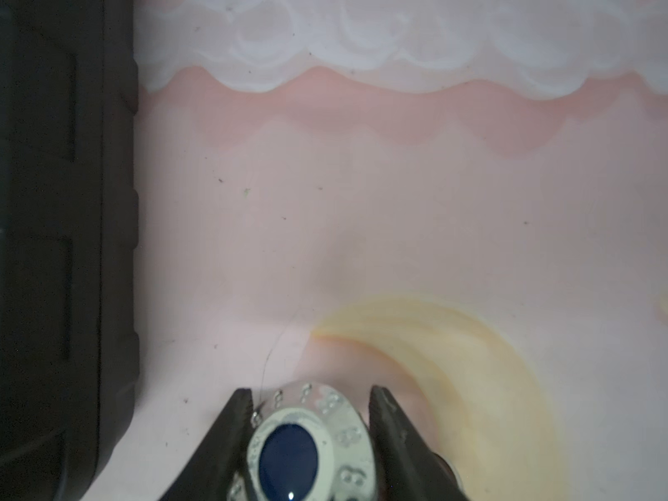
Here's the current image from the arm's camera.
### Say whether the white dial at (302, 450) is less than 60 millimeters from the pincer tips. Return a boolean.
True

